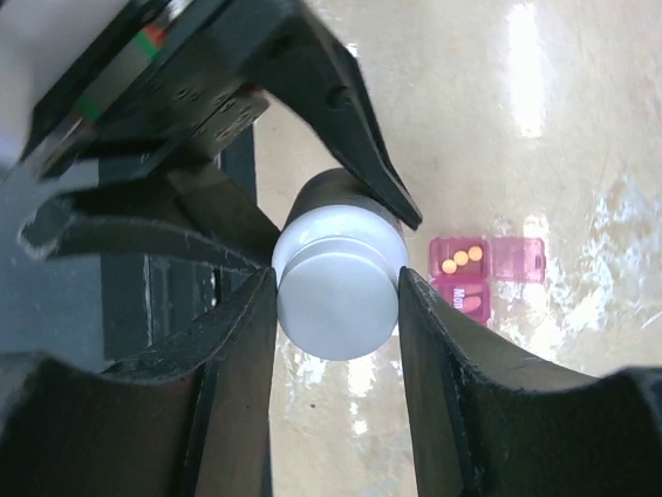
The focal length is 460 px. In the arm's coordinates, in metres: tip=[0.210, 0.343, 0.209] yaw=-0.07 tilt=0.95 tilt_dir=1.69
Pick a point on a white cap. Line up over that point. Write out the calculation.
White cap: at (336, 292)
Spot straight below the gripper: (338, 278)
Error right in the picture ≈ 0.001 m
Error up in the picture ≈ -0.004 m
Picture right, in the arm's axes = (cos(yaw), sin(yaw)) = (cos(-0.07), sin(-0.07)) = (0.998, -0.070)
Picture up, in the arm's axes = (-sin(yaw), cos(yaw)) = (0.070, 0.998)
Move = error right * picture right + error up * picture up = 0.001 * (0.998, -0.070) + (-0.004) * (0.070, 0.998) = (0.001, -0.004) m
New position = tip + move = (0.210, 0.343) + (0.001, -0.004) = (0.211, 0.339) m
Distance to move = sqrt(0.001^2 + (-0.004)^2) = 0.004 m
Lined up before the move (within 0.02 m)? 0.004 < 0.02, so yes
